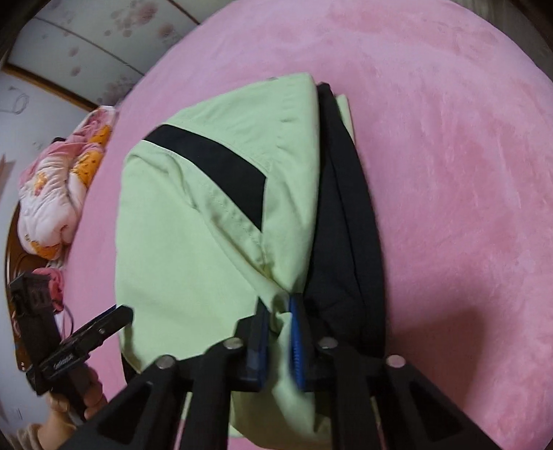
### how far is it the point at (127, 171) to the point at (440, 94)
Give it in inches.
approximately 14.0 in

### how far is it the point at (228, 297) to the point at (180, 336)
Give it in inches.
approximately 2.6 in

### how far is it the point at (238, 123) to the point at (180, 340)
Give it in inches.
approximately 7.8 in

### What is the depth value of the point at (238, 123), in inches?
approximately 7.4 in

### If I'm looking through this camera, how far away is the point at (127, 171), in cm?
approximately 24.5 cm

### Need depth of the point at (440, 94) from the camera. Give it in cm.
approximately 11.9 cm

